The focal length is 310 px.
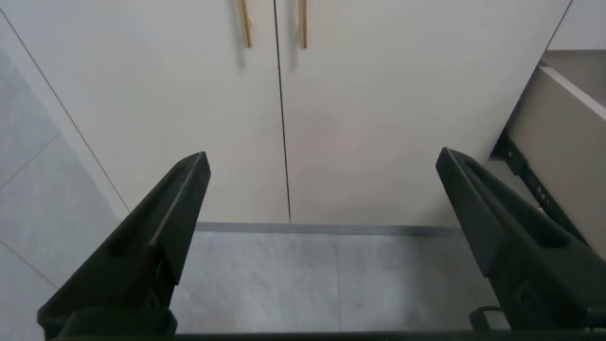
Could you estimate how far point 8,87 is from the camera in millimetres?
508

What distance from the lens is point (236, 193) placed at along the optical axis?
2.428 ft

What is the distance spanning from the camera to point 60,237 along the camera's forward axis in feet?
2.058

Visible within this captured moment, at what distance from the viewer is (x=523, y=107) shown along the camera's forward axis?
0.555m

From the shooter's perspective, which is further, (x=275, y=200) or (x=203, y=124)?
(x=275, y=200)

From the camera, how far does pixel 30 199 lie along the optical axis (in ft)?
1.832

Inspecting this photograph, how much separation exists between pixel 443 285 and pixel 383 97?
55.6 centimetres

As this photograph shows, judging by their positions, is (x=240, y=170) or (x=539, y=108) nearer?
(x=539, y=108)

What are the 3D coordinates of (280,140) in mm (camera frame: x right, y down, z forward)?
(-43, -70, 620)

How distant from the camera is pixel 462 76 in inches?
20.01

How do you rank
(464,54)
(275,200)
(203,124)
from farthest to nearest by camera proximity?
(275,200), (203,124), (464,54)

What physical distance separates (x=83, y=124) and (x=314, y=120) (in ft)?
1.497

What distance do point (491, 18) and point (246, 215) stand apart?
647 mm

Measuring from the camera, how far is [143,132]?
61.0cm

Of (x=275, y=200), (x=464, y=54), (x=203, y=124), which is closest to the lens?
(x=464, y=54)

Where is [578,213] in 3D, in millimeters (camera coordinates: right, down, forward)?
(407, 56, 444)

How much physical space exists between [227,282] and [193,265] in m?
0.117

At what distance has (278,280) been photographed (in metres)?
0.838

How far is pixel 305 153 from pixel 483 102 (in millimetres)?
344

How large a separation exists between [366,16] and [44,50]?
521mm

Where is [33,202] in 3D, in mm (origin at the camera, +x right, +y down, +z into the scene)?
(-502, 50, 565)

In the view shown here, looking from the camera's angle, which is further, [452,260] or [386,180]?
[452,260]

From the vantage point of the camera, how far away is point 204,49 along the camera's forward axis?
490 millimetres
